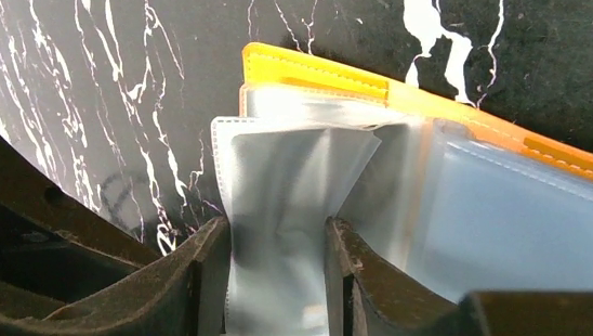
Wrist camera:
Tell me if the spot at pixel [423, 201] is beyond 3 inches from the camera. yes
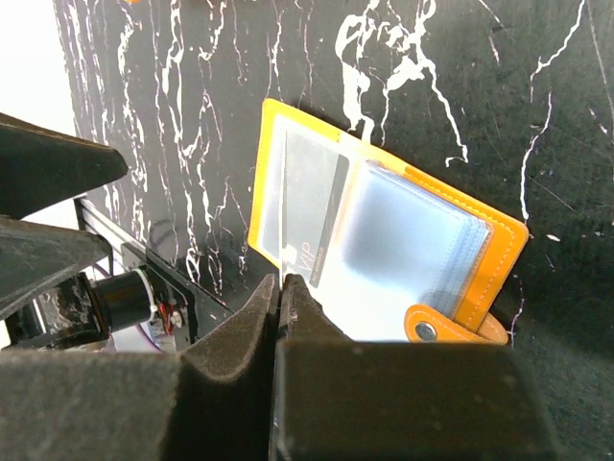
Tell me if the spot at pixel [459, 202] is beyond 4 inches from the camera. yes
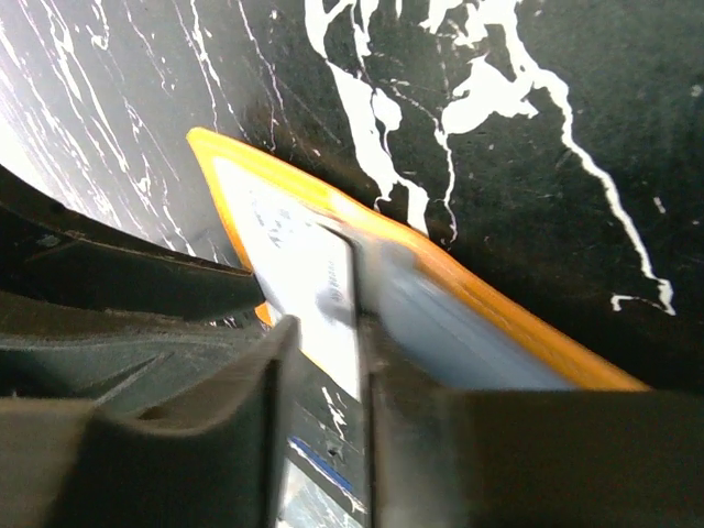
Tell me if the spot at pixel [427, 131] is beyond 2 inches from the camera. yes
